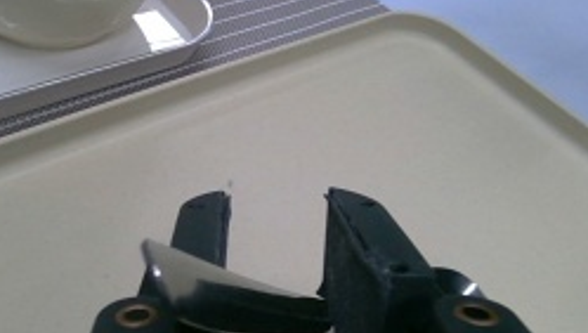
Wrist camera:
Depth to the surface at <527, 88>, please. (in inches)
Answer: 11.7 inches
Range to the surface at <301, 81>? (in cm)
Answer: 26.8 centimetres
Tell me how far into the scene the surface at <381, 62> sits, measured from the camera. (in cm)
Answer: 29.6 centimetres
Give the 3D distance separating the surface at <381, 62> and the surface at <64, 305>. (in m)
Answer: 0.211 metres
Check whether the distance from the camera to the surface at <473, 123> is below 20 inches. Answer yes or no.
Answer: yes
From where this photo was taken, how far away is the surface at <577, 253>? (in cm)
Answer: 23.7 centimetres
